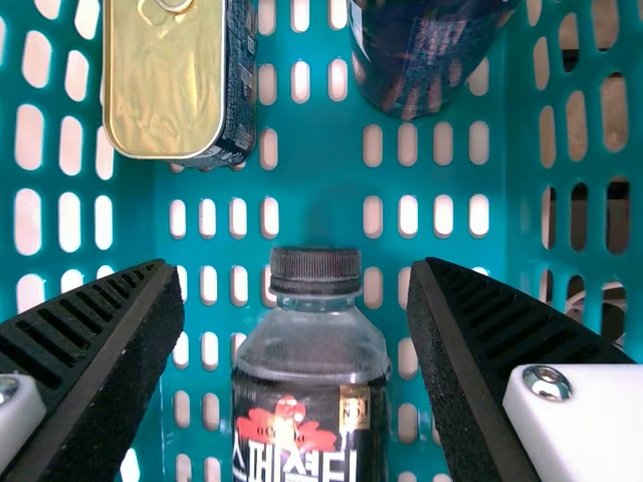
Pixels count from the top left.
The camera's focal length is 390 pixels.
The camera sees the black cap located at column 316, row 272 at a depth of 15.7 cm.
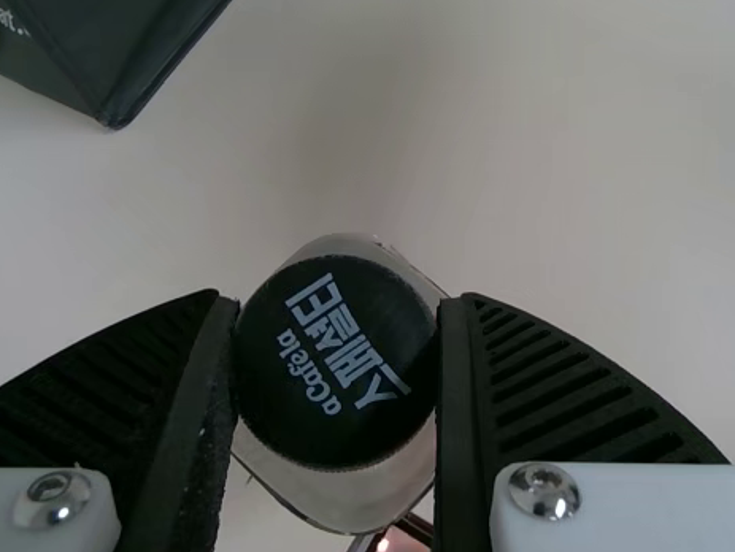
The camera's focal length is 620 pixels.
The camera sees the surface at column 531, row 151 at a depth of 34.7 cm.
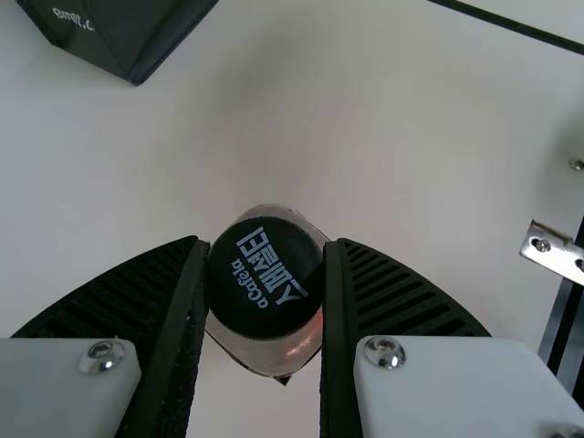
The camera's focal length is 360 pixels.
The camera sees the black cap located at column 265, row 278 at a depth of 11.4 cm.
